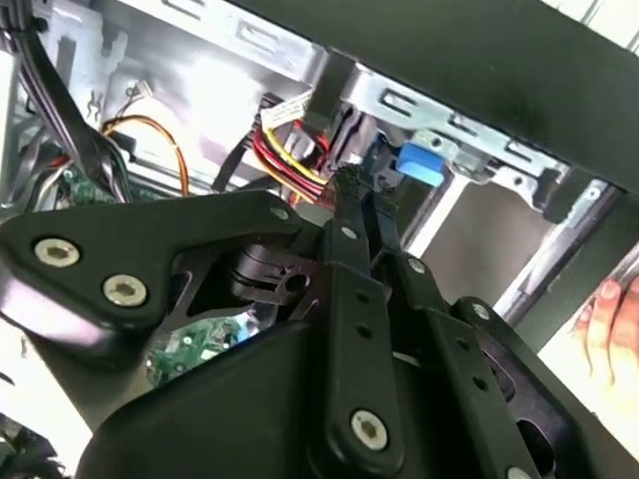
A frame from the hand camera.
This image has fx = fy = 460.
> Tell me how far into the scene the spot at <89, 100> sits, measured from the camera. In inches, please. Roughly is fine.
10
> Say the depth of the spot at <516, 340>. In inches, please. Roughly is fine.
4
> distance from camera to the spot at <602, 302>, in inches? Roughly is fine.
15
